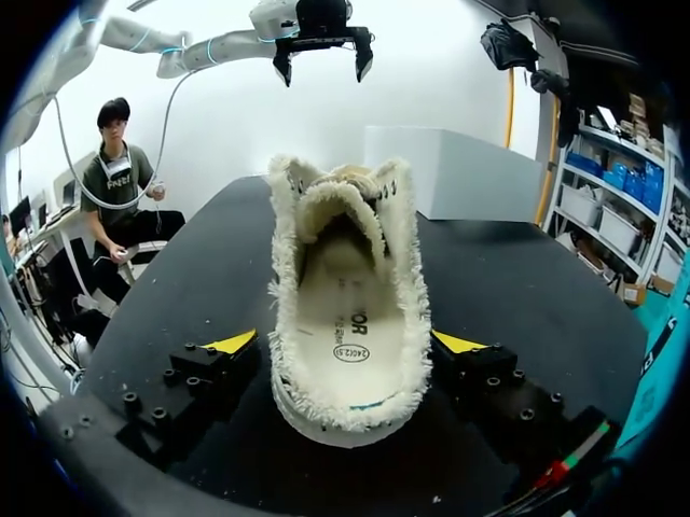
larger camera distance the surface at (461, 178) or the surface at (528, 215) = the surface at (528, 215)
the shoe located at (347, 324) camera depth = 12 cm
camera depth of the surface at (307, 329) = 11 cm
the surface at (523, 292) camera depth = 18 cm
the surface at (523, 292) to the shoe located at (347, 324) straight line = 19 cm
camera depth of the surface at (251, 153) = 132 cm
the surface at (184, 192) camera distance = 135 cm
